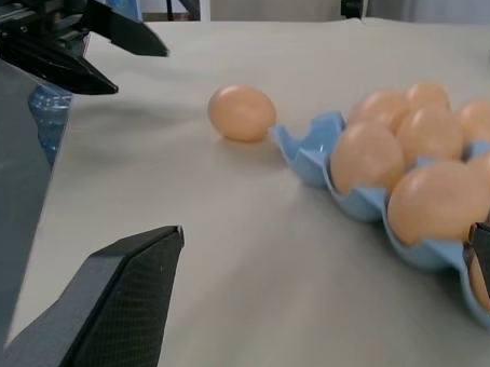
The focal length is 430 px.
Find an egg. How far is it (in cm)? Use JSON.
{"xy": [241, 110], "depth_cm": 31.3}
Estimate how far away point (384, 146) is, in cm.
24.1
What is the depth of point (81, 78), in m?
0.302
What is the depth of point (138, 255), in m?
0.077
